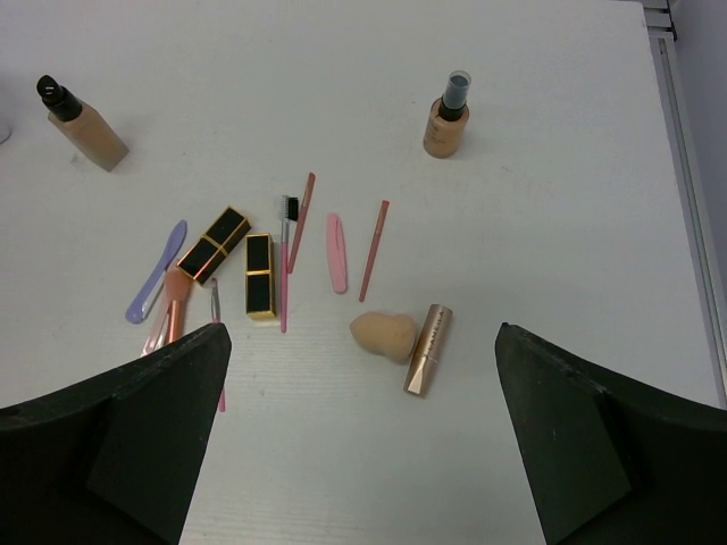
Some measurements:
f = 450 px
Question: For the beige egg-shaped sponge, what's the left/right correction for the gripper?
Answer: Right: 1.6cm.

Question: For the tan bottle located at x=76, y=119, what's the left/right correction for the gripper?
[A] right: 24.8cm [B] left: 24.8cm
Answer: [B] left: 24.8cm

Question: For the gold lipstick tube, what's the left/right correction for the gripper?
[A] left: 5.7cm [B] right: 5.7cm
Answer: [B] right: 5.7cm

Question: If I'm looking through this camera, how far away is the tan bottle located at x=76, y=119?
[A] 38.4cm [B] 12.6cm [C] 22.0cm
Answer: [A] 38.4cm

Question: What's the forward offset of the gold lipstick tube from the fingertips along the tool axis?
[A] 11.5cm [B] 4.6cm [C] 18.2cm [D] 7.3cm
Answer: [A] 11.5cm

